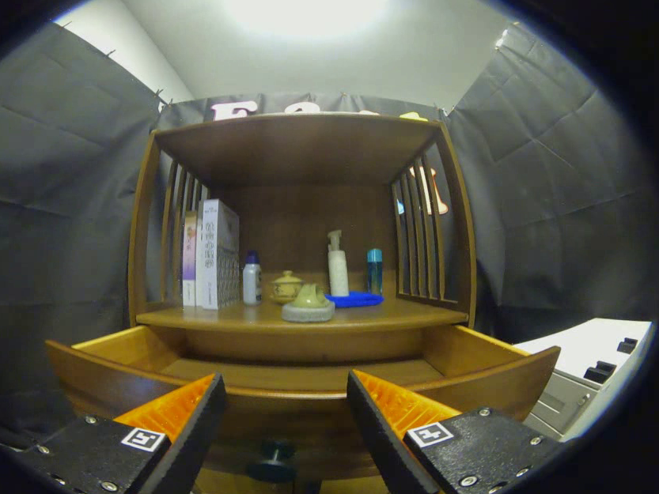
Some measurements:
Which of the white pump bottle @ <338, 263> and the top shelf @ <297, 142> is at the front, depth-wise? the top shelf
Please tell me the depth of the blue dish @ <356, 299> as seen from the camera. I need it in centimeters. around 52.2 cm
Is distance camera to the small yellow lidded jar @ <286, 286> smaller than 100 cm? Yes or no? yes
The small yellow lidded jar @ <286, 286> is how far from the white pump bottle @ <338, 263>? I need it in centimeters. around 13.8 cm
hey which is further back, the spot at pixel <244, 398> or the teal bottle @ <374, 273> the teal bottle @ <374, 273>
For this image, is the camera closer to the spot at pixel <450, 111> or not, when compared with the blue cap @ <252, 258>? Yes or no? no
